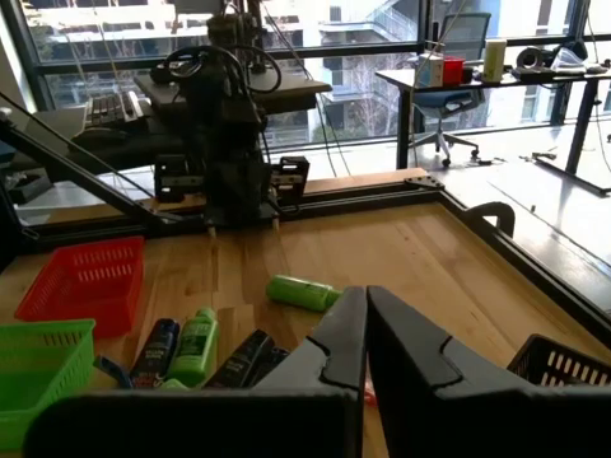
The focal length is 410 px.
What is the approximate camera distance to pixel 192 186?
0.490 metres

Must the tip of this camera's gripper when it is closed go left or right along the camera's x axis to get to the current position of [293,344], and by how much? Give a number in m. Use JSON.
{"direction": "left", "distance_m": 0.030}

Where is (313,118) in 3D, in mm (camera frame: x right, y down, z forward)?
(79, -970, 3639)

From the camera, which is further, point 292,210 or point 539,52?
point 539,52

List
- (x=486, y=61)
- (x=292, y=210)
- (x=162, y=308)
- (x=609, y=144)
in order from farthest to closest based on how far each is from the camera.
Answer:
(x=609, y=144), (x=486, y=61), (x=292, y=210), (x=162, y=308)

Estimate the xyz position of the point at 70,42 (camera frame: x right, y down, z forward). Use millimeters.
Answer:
(-1734, -1381, 3143)

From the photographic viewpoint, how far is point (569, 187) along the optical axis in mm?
2833

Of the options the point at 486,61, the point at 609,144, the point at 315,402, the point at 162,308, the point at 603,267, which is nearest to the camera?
the point at 315,402

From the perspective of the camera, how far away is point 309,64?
3490 millimetres

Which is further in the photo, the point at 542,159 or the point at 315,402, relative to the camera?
the point at 542,159

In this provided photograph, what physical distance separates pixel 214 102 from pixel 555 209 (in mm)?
2668

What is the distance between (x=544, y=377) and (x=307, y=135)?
11.410 ft

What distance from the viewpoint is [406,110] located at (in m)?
2.556

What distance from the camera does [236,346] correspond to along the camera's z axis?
46.3cm

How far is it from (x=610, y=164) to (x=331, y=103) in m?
2.323

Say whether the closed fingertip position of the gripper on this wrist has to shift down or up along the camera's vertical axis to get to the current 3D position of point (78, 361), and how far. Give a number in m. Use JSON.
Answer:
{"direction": "down", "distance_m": 0.108}

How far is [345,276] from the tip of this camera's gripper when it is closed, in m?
0.467

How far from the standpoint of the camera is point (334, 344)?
0.235ft

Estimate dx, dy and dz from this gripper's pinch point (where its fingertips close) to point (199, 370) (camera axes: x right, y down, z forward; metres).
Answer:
(-0.120, 0.120, 0.299)

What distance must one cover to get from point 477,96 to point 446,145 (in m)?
0.458

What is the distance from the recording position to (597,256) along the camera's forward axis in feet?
6.719

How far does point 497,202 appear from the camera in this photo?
0.653 meters

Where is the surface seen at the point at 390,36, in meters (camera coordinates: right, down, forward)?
(0.718, -1.631, 3.436)

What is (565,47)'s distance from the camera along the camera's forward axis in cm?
258.7

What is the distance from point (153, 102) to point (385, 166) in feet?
7.978

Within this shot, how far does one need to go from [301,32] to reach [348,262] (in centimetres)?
325.3

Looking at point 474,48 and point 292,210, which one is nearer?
point 292,210
